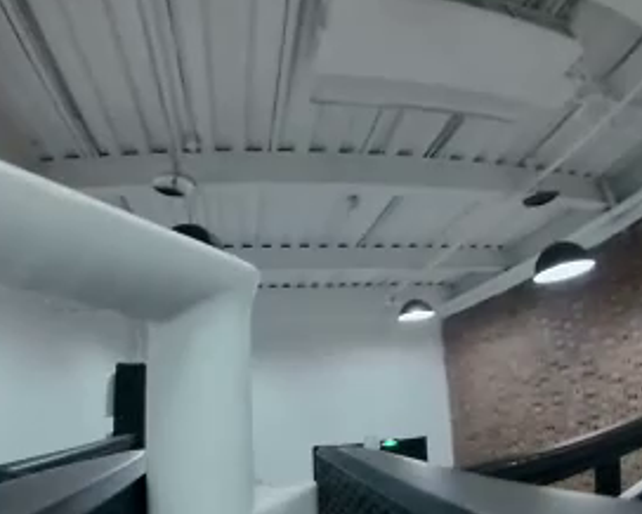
Pixel (534, 371) or pixel (277, 152): which one is nearer the camera? -> pixel (277, 152)
depth of pixel (435, 182)
Measure in m. -> 3.1
How far is pixel (459, 345) located from pixel (274, 409), in m? -> 3.5
Tell me how far it is between pixel (534, 142) and pixel (277, 152). Measure in m. -> 2.3
